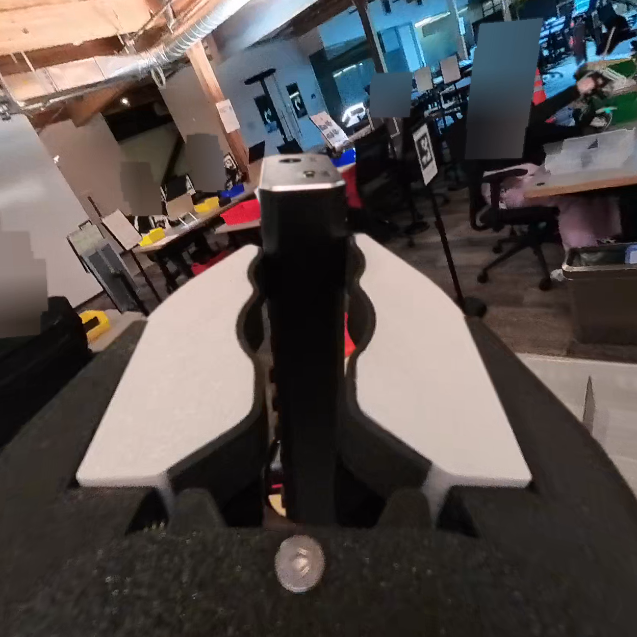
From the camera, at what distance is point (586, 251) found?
1.84 meters

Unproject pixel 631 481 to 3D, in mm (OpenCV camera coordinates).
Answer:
(473, 238, 667)

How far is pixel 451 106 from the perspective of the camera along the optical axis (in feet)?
15.41

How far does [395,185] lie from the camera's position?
11.353 feet

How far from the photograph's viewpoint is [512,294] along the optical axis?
2.43 meters

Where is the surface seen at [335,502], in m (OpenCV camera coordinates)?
(0.006, 0.066, 0.160)

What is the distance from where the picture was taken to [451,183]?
180.46 inches

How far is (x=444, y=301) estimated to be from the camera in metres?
0.10

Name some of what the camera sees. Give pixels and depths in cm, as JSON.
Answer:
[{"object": "long black hub", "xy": [304, 296], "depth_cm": 12.9}]

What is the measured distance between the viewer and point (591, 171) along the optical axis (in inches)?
69.28

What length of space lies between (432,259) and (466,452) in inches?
129.80

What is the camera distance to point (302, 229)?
0.12 meters

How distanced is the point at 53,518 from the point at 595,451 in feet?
0.27

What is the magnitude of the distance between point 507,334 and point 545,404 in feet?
7.49
